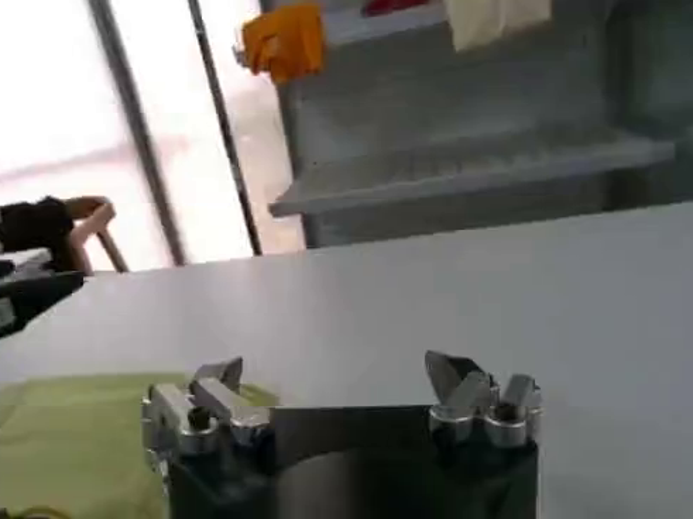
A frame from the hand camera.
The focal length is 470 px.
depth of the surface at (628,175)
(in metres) It's roughly 1.33 m from the lens.
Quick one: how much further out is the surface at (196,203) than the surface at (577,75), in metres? Looks like 0.61 m.
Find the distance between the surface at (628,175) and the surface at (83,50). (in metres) Estimated: 1.94 m.
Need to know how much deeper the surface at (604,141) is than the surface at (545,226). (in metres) 0.57 m behind.
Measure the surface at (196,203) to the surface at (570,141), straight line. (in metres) approx 1.39 m
